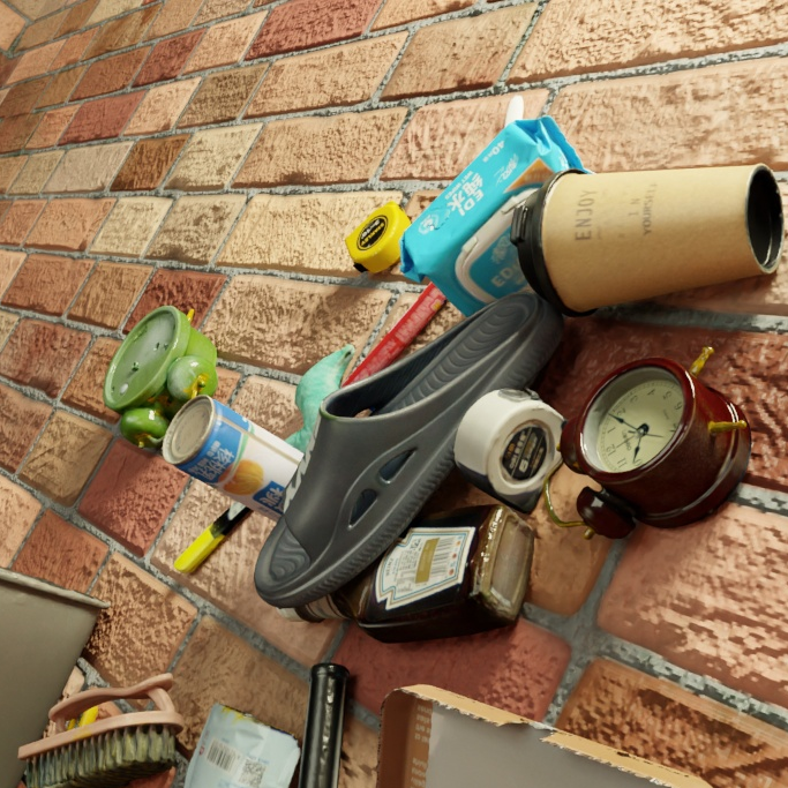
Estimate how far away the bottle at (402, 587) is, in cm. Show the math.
Edge pixels: (281, 611), (532, 561)
True size parallel to the image plane ≈ 16.2 cm
Size in the image = √((532 − 281)² + (611 − 561)²) = 256 px
Focal length ≈ 1060 px
Depth = focal length × true size / size in the image = 1060 × 16.2 / 256 = 67.1 cm
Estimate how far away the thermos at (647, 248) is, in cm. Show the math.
Edge pixels: (518, 257), (782, 199)
True size parallel to the image plane ≈ 16.1 cm
Size in the image = √((782 − 518)² + (257 − 199)²) = 270 px
Depth = focal length × true size / size in the image = 1060 × 16.1 / 270 = 63.2 cm
